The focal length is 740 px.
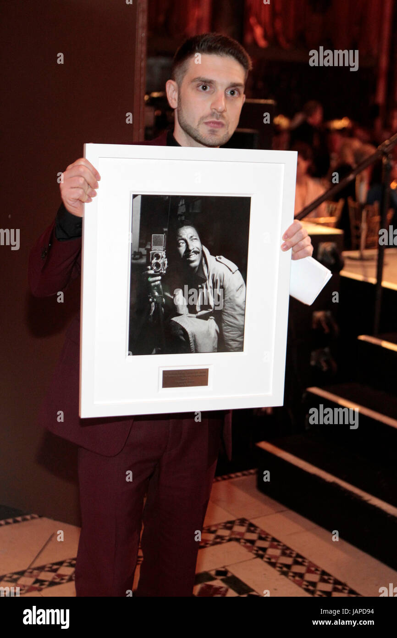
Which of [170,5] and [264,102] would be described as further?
[170,5]

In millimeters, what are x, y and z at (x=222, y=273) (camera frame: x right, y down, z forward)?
(56, -107, 1755)

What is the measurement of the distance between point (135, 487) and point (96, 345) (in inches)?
19.6

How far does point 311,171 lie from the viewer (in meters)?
7.36

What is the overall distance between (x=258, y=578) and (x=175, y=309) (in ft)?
5.41

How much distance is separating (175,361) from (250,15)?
33.6 ft

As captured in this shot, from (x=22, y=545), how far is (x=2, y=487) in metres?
0.42

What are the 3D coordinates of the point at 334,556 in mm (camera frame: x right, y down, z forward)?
(586, 1018, 3199)

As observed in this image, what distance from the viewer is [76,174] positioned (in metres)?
1.58

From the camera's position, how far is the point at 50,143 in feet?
9.87

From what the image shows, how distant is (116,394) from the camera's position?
172 centimetres

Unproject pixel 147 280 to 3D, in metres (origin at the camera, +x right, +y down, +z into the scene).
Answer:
(-0.12, -0.09, 1.70)

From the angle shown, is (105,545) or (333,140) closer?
(105,545)

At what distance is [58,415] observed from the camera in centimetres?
192

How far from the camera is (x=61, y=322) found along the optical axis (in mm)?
3146

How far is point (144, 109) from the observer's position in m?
2.91

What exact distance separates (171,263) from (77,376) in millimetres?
437

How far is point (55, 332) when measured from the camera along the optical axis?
10.4ft

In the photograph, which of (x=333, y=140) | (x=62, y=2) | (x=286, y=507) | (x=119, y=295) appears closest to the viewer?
(x=119, y=295)

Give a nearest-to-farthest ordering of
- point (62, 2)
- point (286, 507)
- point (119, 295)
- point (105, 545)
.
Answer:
point (119, 295) → point (105, 545) → point (62, 2) → point (286, 507)

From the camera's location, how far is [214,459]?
7.14ft

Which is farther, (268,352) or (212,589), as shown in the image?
(212,589)

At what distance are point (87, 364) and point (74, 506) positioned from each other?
1.82m
